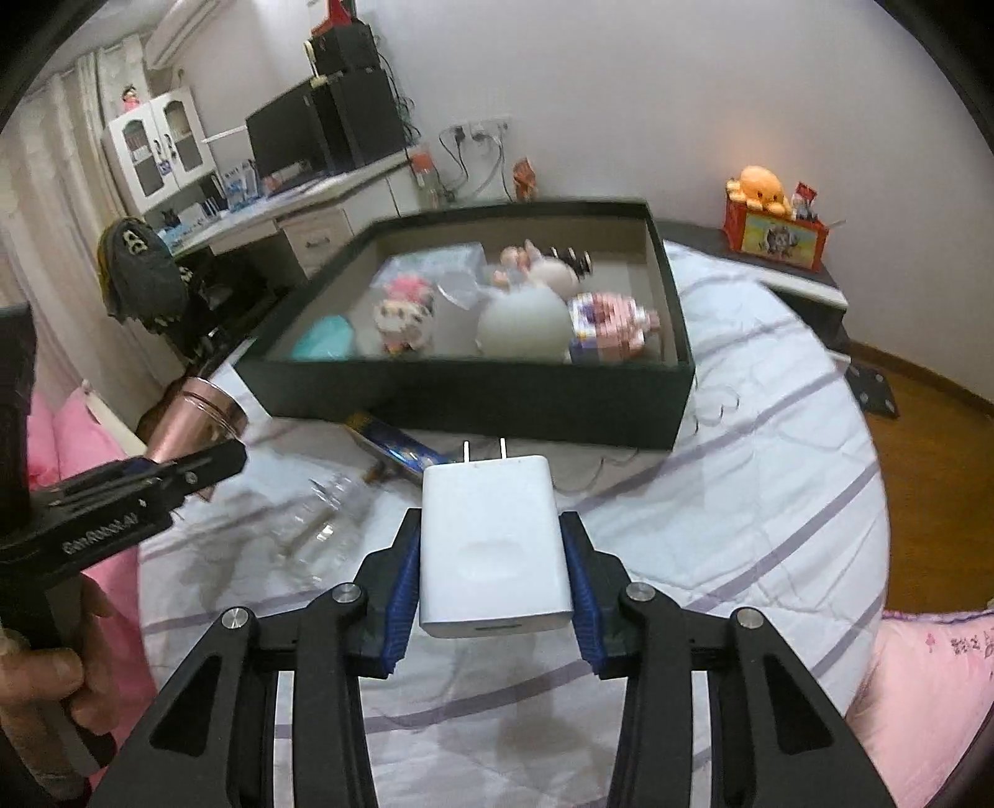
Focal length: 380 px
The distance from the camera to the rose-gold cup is 148mm.
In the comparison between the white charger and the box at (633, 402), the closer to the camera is the white charger.
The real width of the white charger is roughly 37mm.
